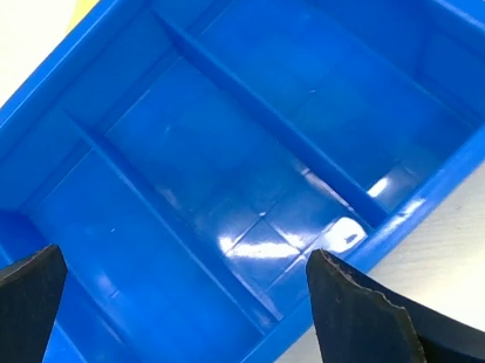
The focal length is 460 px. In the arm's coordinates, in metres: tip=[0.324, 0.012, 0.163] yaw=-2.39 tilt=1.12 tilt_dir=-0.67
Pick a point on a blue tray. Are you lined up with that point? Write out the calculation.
Blue tray: at (282, 88)
Going straight down, the gripper lands at: (258, 283)
Gap right in the image ≈ 0.018 m
Gap up in the image ≈ 0.124 m
Image right, in the arm's axes = (cos(yaw), sin(yaw)) = (cos(-2.39), sin(-2.39)) = (-0.731, -0.683)
Image up, in the arm's axes = (-sin(yaw), cos(yaw)) = (0.683, -0.731)
Move = gap right × image right + gap up × image up = 0.018 × (-0.731, -0.683) + 0.124 × (0.683, -0.731) = (0.072, -0.103) m
Target = tip + move = (0.324, 0.012) + (0.072, -0.103) = (0.396, -0.091) m
Length of the move = √(0.072² + (-0.103)²) = 0.126 m
Lined up (within 0.02 m)? 0.126 ≥ 0.02, so no
